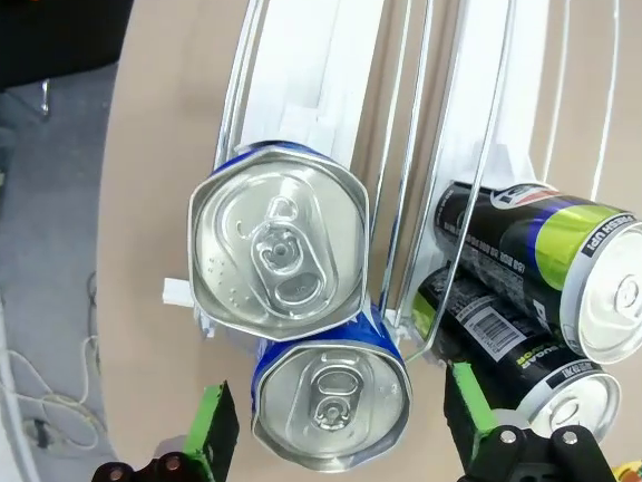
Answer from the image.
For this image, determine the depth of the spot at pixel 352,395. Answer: Roughly 12.4cm from the viewpoint.
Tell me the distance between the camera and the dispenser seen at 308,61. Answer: Around 22.0cm.
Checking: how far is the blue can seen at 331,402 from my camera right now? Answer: 12.4cm, roughly.
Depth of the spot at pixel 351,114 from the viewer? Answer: That's 22.8cm.
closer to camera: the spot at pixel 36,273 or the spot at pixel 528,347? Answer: The nearer one is the spot at pixel 528,347.
